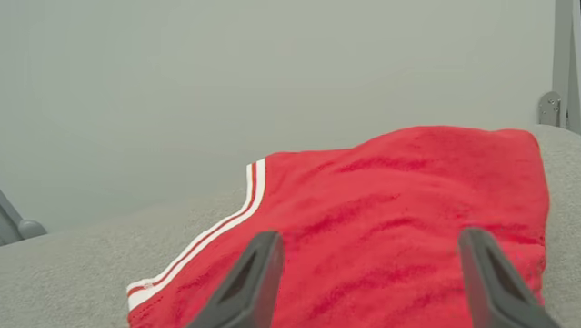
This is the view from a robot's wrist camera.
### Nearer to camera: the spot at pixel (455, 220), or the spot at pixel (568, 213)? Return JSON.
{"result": "spot at pixel (455, 220)"}

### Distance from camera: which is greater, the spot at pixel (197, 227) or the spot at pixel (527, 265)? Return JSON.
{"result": "spot at pixel (197, 227)"}

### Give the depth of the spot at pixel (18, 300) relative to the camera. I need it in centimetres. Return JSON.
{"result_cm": 34.1}

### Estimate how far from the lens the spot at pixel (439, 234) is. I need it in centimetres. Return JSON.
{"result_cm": 20.9}

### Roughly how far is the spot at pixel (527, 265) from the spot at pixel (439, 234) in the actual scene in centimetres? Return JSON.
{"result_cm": 4.2}

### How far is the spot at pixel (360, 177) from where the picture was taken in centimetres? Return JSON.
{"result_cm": 25.2}

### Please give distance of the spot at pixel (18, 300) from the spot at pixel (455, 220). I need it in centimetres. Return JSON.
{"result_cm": 31.2}

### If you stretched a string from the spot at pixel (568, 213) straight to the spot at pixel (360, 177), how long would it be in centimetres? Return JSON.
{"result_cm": 13.7}

